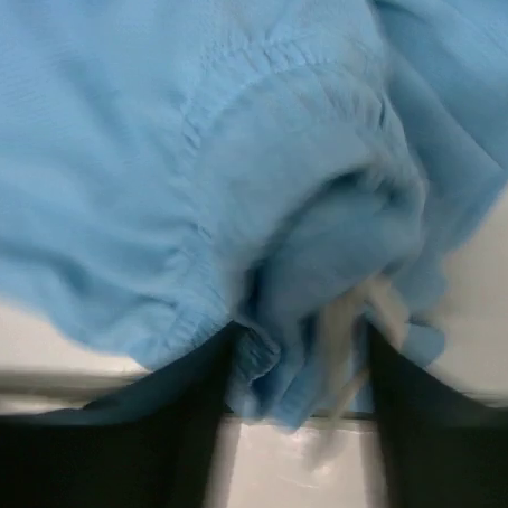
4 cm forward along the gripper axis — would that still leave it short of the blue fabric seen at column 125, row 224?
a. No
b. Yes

b

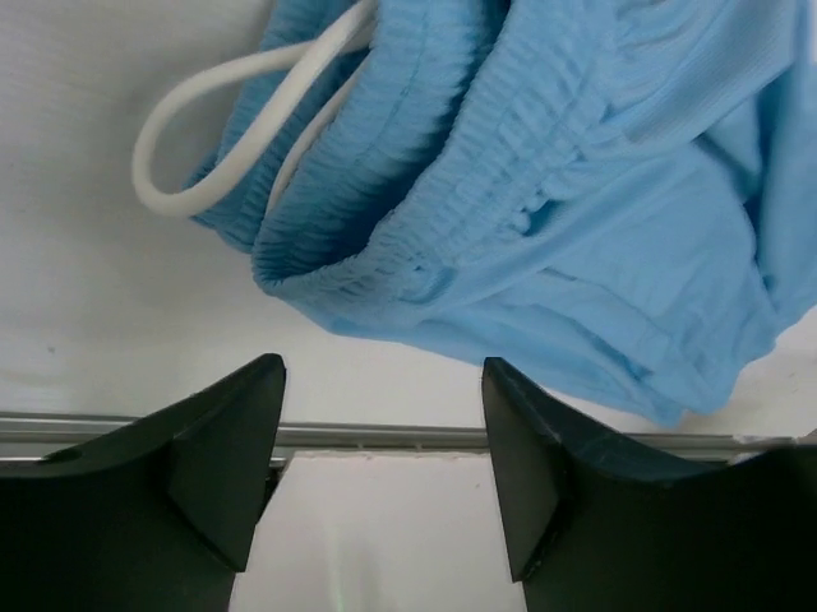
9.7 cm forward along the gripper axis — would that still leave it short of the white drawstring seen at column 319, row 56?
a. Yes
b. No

b

